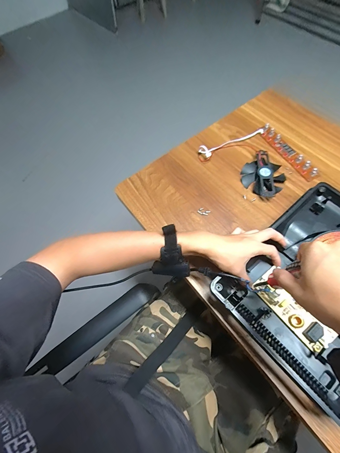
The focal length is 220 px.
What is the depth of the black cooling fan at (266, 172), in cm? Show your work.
Edges: (245, 163), (278, 193)
Actual size ≈ 10.8 cm
Size in pixels = √((278 - 245)² + (193 - 163)²) = 45 px
Distance from the camera = focal length · actual size / size in pixels = 220 · 10.8 / 45 = 52.8 cm
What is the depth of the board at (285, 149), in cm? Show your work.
Edges: (262, 128), (315, 178)
Actual size ≈ 18.7 cm
Size in pixels = √((315 - 262)² + (178 - 128)²) = 73 px
Distance from the camera = focal length · actual size / size in pixels = 220 · 18.7 / 73 = 56.4 cm
